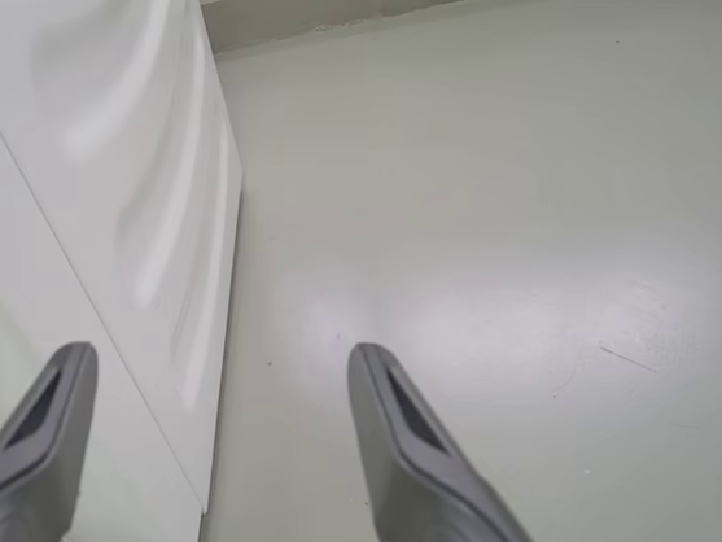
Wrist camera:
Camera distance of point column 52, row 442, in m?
0.076 m

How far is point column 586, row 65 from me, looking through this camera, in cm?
82.6 cm

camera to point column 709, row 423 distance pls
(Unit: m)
0.474 m

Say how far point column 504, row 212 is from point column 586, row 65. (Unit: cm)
27.8 cm

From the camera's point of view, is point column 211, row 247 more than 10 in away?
Yes

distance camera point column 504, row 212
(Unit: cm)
65.1 cm

